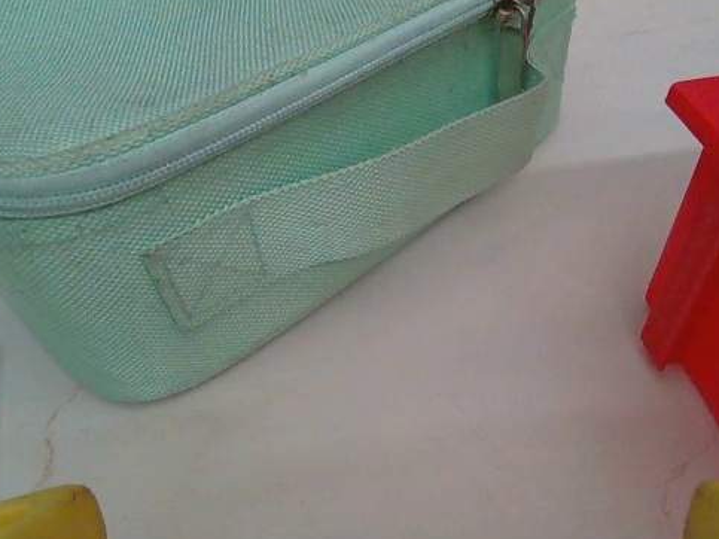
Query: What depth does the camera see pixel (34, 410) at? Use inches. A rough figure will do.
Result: ~8 in
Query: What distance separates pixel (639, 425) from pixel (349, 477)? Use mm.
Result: ~87 mm
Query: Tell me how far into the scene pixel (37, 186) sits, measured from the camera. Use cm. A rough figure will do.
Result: ~13 cm
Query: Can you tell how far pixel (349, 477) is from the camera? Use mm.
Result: ~167 mm
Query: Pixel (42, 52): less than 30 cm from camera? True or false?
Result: True
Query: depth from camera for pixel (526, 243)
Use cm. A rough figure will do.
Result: ~23 cm
